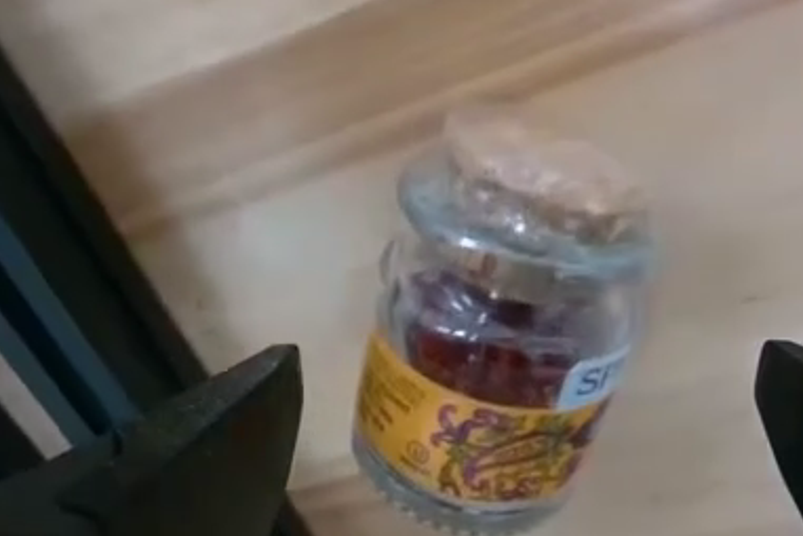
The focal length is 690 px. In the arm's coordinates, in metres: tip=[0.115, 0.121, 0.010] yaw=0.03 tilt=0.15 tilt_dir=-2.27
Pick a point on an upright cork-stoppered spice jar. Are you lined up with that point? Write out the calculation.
Upright cork-stoppered spice jar: pixel (496, 355)
Where the gripper would land: (532, 370)
Error right in the picture ≈ -0.006 m
Error up in the picture ≈ 0.006 m
Picture right, in the arm's axes = (cos(yaw), sin(yaw)) = (cos(0.03), sin(0.03)) = (1.000, 0.030)
Picture up, in the arm's axes = (-sin(yaw), cos(yaw)) = (-0.030, 1.000)
Move = error right × picture right + error up × picture up = -0.006 × (1.000, 0.030) + 0.006 × (-0.030, 1.000) = (-0.006, 0.006) m
Target = tip + move = (0.115, 0.121) + (-0.006, 0.006) = (0.109, 0.127) m
Distance to move = √((-0.006)² + 0.006²) = 0.008 m
Lined up (within 0.02 m)? 0.008 < 0.02, so yes
